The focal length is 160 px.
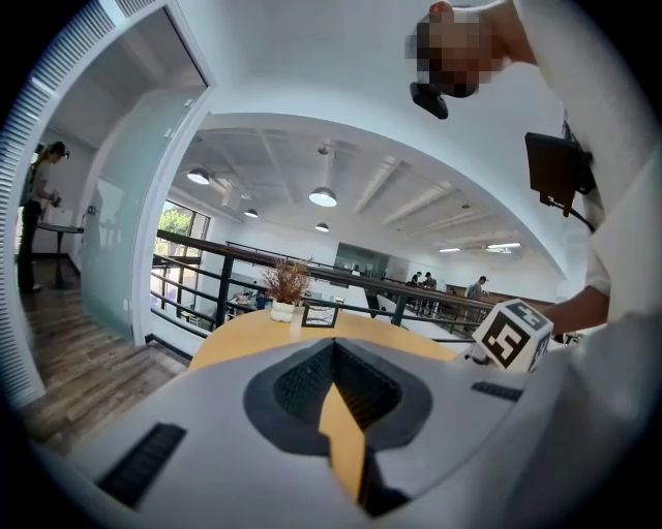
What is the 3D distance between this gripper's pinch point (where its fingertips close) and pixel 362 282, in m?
0.892

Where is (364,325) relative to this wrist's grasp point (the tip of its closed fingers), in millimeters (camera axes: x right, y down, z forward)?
(160, 271, 642)

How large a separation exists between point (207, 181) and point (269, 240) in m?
3.170

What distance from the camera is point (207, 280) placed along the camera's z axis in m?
4.285

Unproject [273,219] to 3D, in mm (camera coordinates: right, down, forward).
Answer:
(-2134, -1589, 5443)

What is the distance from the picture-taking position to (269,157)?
3.276 m

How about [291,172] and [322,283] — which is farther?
[322,283]

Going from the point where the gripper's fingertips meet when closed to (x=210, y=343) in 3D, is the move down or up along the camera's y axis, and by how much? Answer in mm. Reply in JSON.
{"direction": "down", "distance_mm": 153}

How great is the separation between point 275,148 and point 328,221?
10.002 ft

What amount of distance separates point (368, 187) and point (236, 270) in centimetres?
511.2

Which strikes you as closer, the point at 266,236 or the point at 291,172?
the point at 291,172

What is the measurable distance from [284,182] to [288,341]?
4.798m

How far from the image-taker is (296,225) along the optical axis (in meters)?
5.491

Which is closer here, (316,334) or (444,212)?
(316,334)

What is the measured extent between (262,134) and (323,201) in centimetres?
192.2

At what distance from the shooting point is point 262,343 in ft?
1.313

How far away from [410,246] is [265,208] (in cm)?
564.3

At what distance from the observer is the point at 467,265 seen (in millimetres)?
4463

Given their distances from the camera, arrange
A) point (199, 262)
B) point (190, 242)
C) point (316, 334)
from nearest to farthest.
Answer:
point (316, 334), point (190, 242), point (199, 262)

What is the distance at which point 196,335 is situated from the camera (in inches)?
39.67

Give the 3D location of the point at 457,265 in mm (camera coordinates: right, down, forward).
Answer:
(4642, 94, 4826)

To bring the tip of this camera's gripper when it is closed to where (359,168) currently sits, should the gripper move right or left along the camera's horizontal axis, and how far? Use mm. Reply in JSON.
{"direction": "right", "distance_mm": 661}

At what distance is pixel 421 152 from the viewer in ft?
3.261

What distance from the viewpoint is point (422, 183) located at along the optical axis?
125.33 inches

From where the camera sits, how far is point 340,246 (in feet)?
18.576

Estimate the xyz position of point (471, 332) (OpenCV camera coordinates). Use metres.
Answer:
(3.063, 1.536, 2.571)

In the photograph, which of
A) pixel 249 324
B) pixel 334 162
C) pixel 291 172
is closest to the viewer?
pixel 249 324
